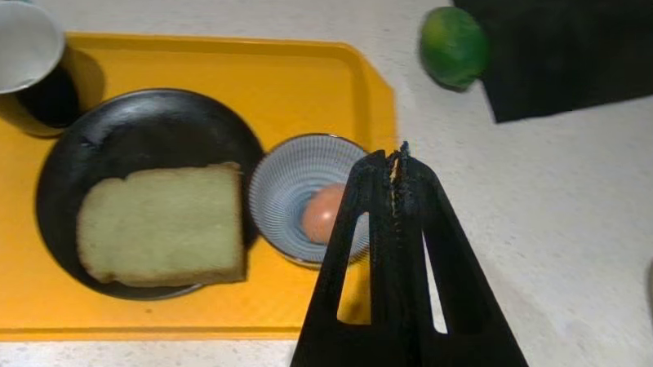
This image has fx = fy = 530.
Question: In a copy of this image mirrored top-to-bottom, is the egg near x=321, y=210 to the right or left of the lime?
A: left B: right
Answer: A

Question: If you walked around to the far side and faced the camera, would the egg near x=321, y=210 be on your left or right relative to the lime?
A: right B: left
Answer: A

